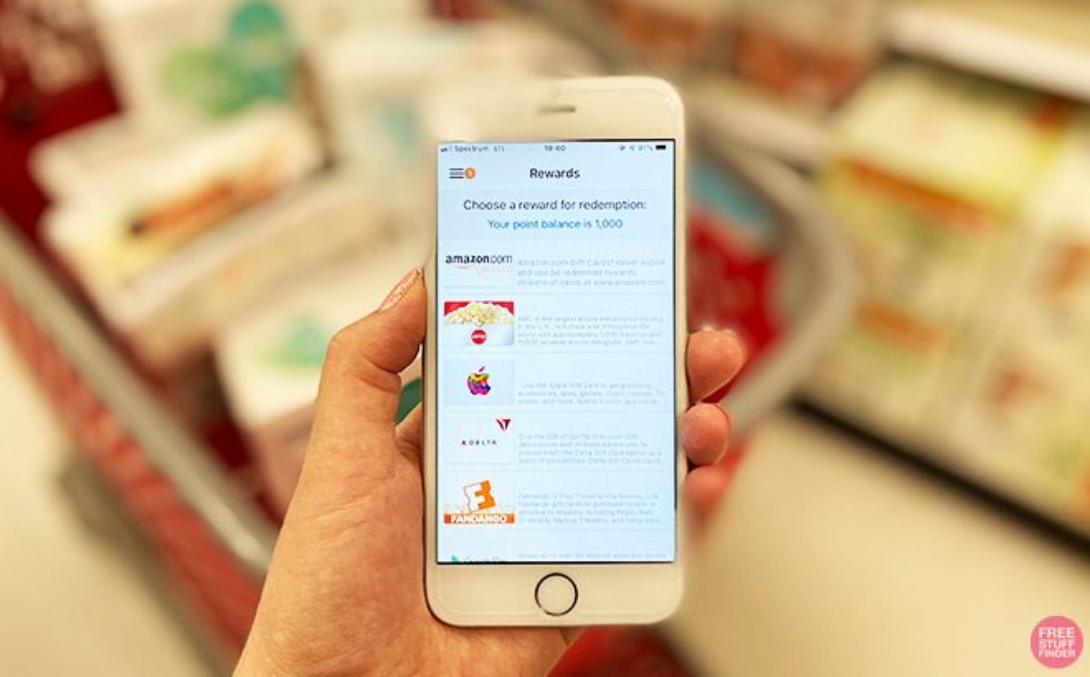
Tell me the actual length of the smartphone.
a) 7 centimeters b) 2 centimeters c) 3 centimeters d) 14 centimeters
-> d
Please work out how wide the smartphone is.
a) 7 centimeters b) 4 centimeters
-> a
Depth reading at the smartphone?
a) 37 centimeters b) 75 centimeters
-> a
